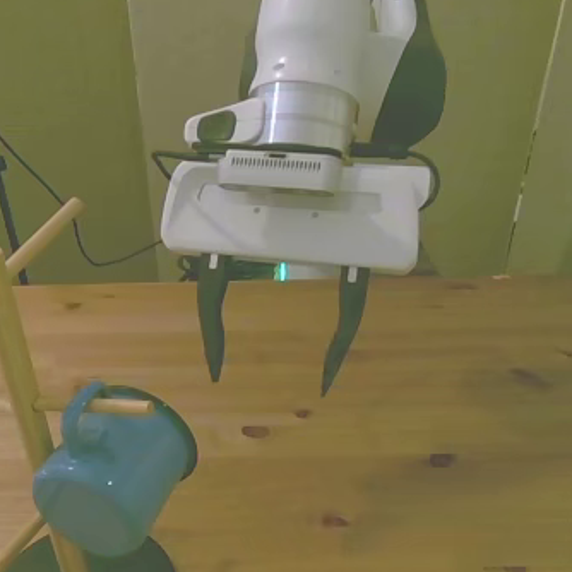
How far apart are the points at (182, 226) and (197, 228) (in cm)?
1.3
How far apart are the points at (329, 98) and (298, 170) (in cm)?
5.5
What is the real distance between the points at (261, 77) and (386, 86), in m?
0.128
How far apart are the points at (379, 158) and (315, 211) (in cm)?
6.4
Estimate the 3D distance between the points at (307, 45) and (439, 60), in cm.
15.1
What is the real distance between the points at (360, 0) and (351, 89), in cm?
6.6
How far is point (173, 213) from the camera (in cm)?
53.1
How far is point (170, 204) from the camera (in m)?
0.530
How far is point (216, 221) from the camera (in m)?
0.523
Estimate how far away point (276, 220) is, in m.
0.511
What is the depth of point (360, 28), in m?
0.501
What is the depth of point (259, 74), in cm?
50.8
